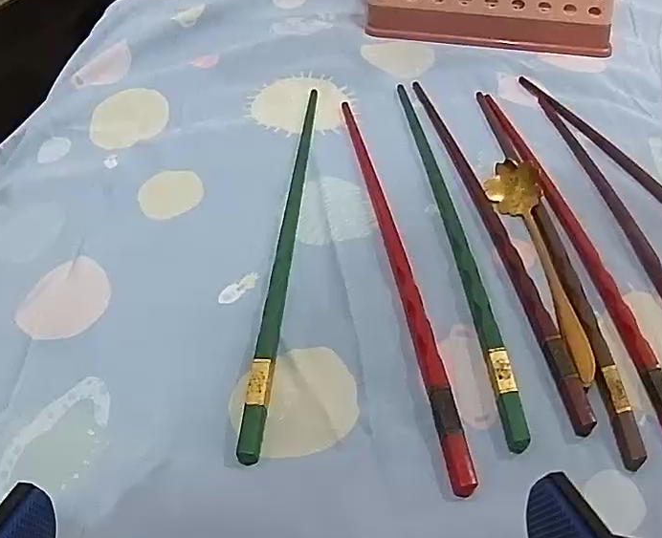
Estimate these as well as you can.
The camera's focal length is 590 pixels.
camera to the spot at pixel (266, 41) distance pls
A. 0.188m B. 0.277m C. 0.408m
C

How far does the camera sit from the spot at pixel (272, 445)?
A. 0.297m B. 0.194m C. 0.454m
B

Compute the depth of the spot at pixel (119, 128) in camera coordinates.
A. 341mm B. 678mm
A

